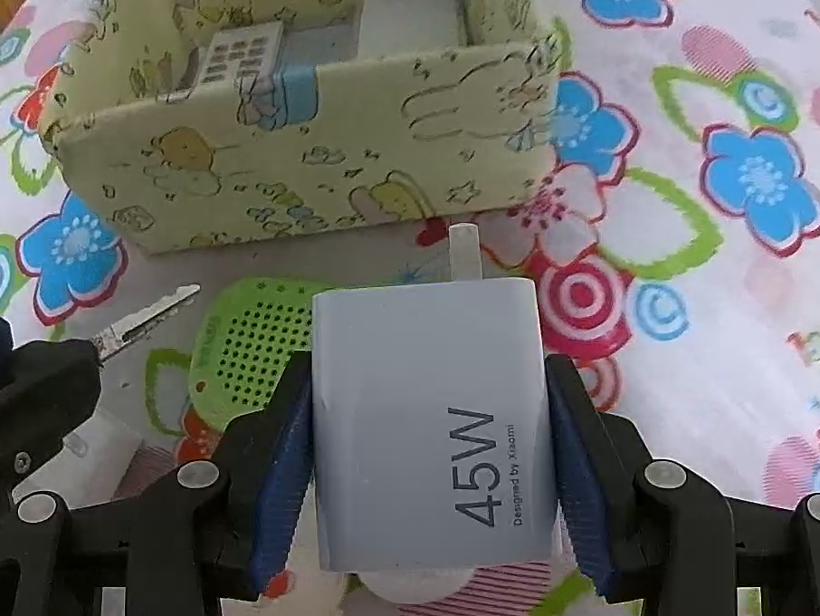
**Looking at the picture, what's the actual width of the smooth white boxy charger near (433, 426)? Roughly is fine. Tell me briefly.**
About 43 mm.

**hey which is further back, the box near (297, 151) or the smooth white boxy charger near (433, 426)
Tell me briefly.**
The box is further.

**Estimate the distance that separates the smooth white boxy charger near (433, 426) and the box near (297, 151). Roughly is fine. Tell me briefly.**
About 127 mm.

